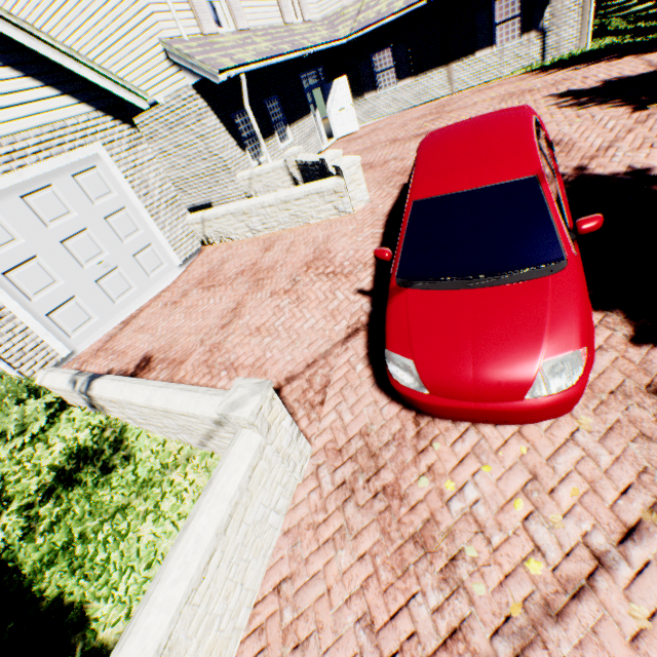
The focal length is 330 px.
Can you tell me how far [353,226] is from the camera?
659cm

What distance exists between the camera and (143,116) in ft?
33.2

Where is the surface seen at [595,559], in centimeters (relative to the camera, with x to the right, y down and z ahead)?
(204, 177, 251)

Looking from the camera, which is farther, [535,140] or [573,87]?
[573,87]

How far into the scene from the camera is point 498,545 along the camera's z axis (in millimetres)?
2787

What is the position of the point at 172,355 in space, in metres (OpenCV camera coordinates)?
(-2.87, 0.50, 6.05)

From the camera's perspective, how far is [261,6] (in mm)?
11453

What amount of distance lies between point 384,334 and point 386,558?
2.14 m

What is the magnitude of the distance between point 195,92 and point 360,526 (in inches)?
436

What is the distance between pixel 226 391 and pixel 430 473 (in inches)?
93.6

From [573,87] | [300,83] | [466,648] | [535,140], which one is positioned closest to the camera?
[466,648]

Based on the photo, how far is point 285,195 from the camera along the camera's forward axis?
7.19m

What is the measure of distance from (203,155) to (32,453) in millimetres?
8939

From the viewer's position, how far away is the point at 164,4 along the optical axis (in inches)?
327

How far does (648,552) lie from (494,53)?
1761 cm

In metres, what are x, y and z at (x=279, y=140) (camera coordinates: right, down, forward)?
(-1.90, -7.35, 12.82)

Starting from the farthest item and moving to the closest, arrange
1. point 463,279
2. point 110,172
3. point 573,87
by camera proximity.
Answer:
point 573,87, point 110,172, point 463,279

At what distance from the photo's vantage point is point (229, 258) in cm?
820

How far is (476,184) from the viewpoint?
11.5 feet

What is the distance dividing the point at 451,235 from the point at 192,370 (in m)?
4.44

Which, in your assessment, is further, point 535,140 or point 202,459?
point 202,459

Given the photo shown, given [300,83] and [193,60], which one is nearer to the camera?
[193,60]

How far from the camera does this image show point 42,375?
575 centimetres
